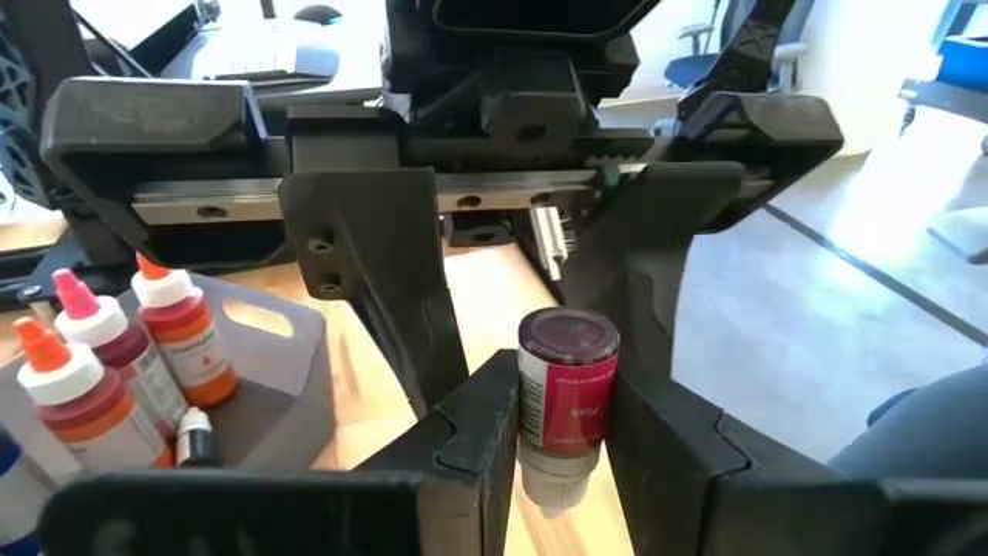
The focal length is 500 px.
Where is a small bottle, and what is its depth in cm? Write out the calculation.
Location: (90, 323)
Edges: (54, 283), (184, 411)
Size in pixels = √((184 − 54)² + (411 − 283)²) = 182 px
Real size ≈ 8.6 cm
Depth = focal length × real size / size in pixels = 500 × 8.6 / 182 = 23.6 cm
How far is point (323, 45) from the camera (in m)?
0.80
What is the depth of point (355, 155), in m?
0.12
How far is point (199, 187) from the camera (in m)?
0.12
